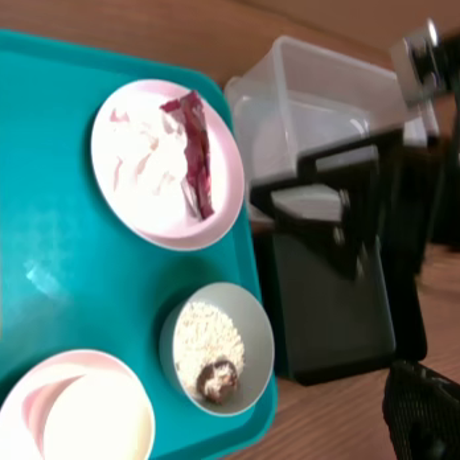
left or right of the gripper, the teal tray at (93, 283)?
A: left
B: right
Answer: A: left
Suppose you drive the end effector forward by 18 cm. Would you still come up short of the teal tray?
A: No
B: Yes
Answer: B: Yes
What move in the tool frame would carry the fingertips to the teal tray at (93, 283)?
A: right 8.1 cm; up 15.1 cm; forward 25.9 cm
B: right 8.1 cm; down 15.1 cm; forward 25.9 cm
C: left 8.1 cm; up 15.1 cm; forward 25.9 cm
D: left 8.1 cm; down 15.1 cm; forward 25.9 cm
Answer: D: left 8.1 cm; down 15.1 cm; forward 25.9 cm
